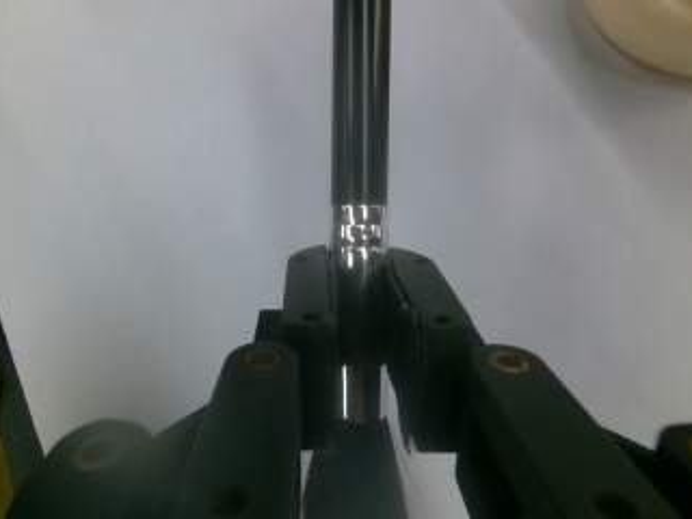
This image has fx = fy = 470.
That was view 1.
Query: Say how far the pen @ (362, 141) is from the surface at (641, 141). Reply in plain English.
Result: ~16.0 centimeters
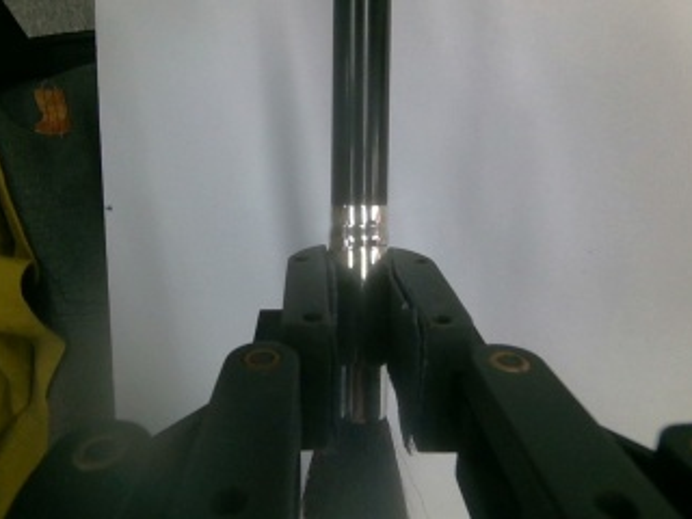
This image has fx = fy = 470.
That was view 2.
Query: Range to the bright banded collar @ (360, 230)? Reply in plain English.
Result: The depth is 8.5 centimeters.
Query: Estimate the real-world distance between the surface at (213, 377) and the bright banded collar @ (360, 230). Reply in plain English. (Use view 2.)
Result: About 11.5 centimeters, straight-line.
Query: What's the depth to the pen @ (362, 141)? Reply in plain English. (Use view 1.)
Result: Depth: 8.1 centimeters.
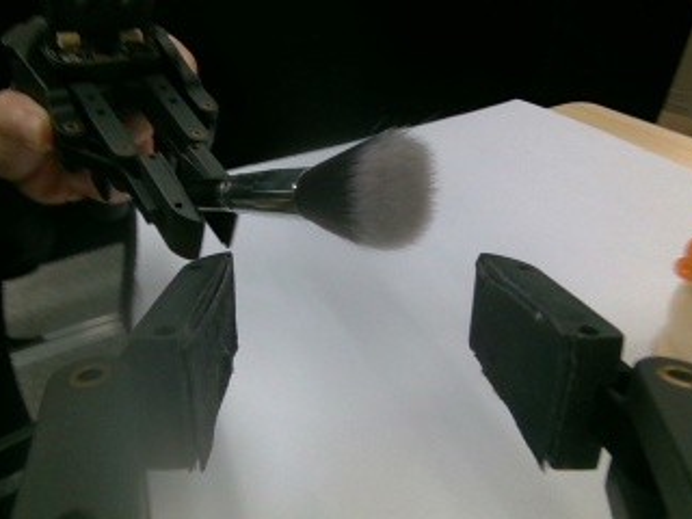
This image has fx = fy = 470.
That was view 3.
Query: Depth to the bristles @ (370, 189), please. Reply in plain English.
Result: I'd estimate 9.7 centimeters.
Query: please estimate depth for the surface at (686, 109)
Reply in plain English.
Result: The depth is 152.8 centimeters.
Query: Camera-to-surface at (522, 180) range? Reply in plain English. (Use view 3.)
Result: 45.7 centimeters from the camera.
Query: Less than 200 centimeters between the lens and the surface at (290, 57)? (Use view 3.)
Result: yes
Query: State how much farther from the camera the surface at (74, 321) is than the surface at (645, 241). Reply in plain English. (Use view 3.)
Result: My estimate is 106.5 centimeters.
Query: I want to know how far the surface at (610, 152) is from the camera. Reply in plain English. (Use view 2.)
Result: Estimated at 18.7 centimeters.
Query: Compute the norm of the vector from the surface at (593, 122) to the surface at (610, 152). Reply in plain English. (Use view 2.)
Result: Best guess: 1.4 centimeters.
